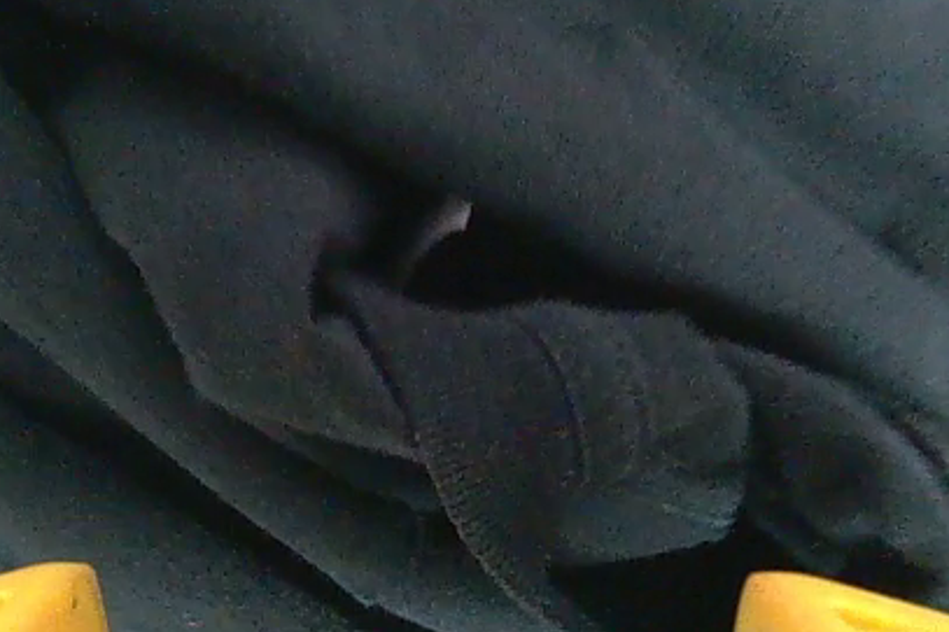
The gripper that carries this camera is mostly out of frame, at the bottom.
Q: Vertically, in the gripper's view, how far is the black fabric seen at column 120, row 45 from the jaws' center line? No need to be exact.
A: 48 millimeters up
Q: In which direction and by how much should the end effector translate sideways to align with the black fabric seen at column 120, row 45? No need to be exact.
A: 39 millimeters left
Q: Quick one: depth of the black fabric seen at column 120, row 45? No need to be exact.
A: 117 millimeters
